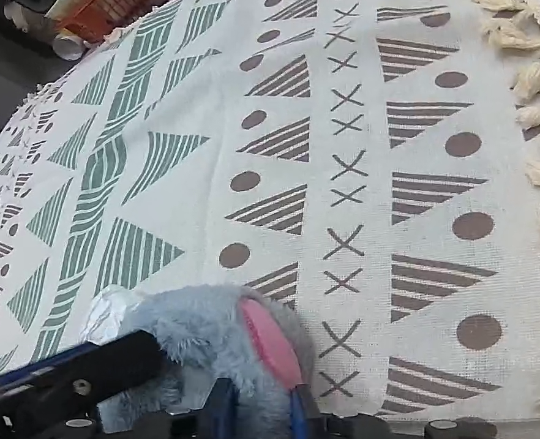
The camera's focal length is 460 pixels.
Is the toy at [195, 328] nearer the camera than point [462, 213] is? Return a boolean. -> true
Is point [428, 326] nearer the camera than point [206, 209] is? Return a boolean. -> true
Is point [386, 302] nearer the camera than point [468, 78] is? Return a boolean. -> true
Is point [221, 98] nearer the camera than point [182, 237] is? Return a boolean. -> false
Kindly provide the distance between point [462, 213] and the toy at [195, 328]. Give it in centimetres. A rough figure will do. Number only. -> 12
